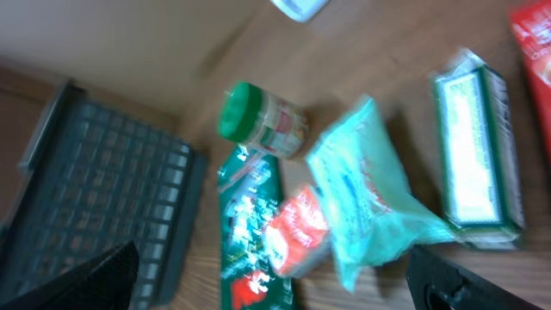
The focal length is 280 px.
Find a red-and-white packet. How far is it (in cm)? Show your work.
Position in the image: (297, 244)
Edge pixels: (285, 200), (307, 271)
Apparent size = √((307 − 285)² + (271 − 200)²) = 74 px
Real size ≈ 6.3 cm
Depth = focal length × real size ÷ apparent size = 280 × 6.3 ÷ 74 = 23.8 cm
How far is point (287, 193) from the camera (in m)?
0.315
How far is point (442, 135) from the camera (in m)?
0.152
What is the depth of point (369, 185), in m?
0.181
